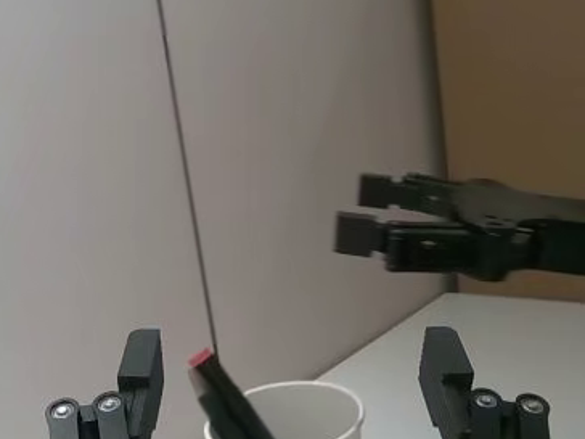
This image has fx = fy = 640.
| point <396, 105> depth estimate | 30.7 inches |
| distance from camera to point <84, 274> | 18.1 inches |
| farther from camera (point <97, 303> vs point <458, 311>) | point <458, 311> |
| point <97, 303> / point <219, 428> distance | 6.5 inches |
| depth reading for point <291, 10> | 24.7 inches |
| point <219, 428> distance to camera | 13.9 inches |
